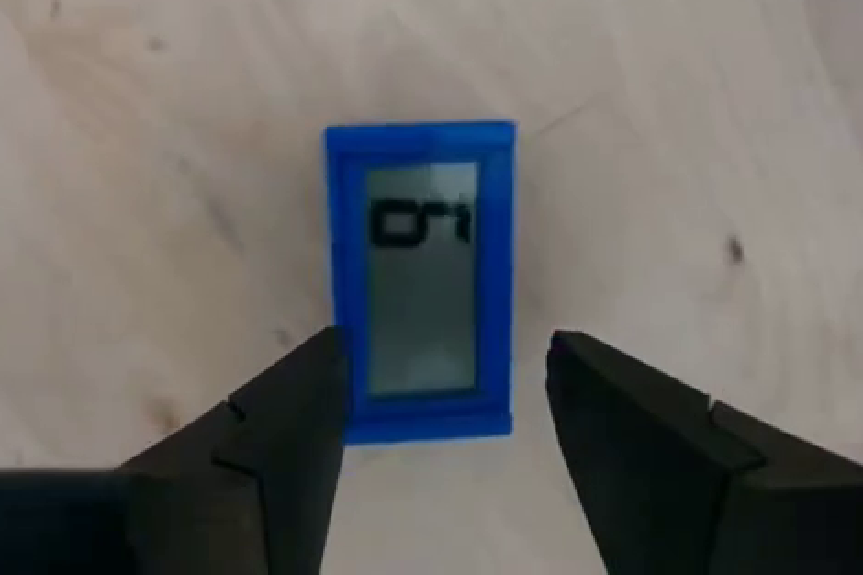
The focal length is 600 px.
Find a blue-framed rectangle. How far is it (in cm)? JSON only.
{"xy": [461, 408], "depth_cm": 12.5}
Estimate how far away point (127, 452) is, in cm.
13.6
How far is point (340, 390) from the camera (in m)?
0.092
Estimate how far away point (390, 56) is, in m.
0.125
